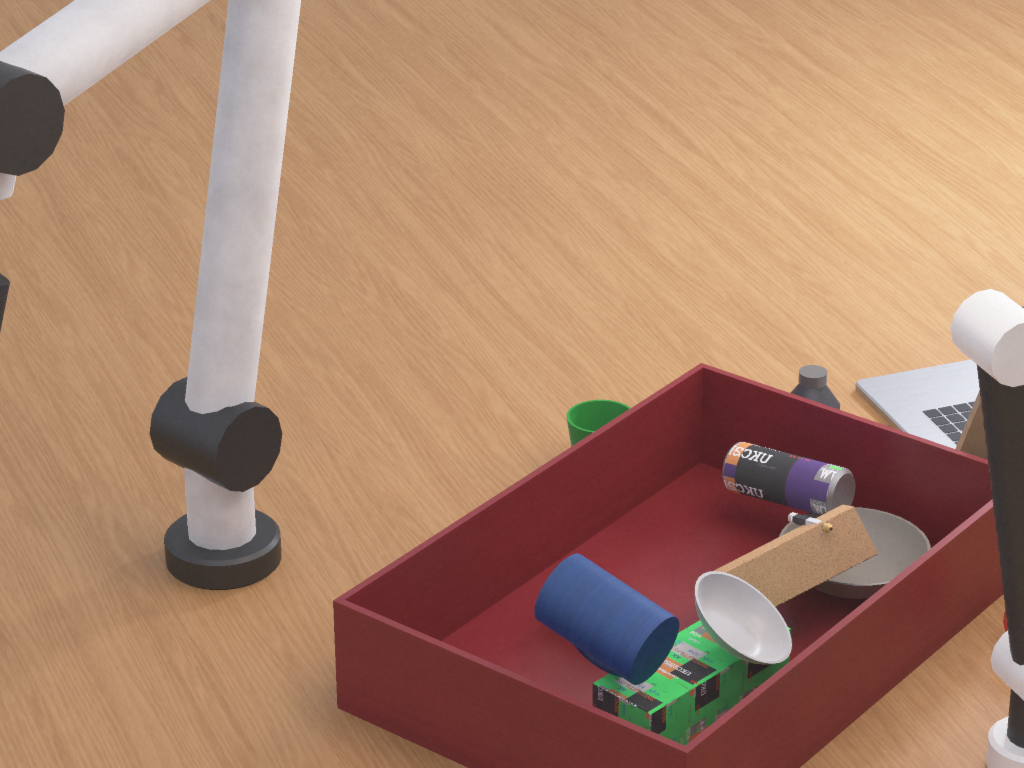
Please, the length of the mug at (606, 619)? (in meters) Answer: Estimated 0.13 metres.
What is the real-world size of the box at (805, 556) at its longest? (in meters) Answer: Approximately 0.12 metres.
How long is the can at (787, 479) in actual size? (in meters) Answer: I make the can at (787, 479) about 0.14 metres.
